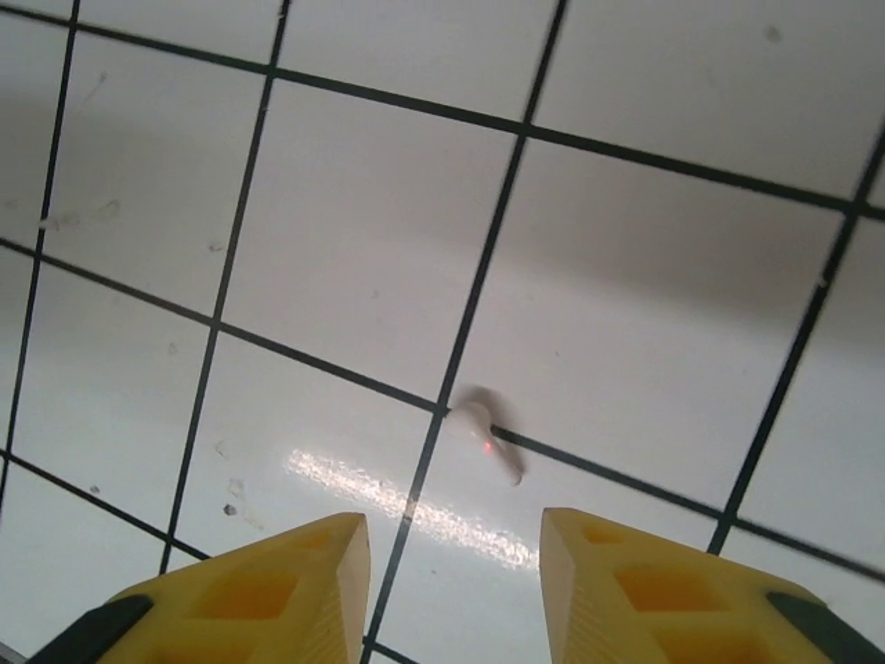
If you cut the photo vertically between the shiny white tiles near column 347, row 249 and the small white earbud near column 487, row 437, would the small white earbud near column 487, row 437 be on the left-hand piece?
no

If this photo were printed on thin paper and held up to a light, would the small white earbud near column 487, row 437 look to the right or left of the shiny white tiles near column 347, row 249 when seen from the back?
left

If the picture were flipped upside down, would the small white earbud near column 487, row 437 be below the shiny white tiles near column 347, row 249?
no

